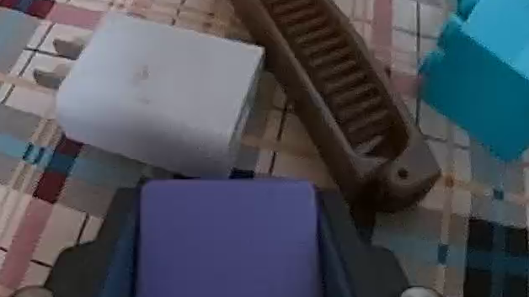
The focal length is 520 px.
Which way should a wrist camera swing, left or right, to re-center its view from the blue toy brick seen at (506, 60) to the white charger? Left.
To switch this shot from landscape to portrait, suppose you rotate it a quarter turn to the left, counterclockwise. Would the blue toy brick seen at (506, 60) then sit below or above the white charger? Above.
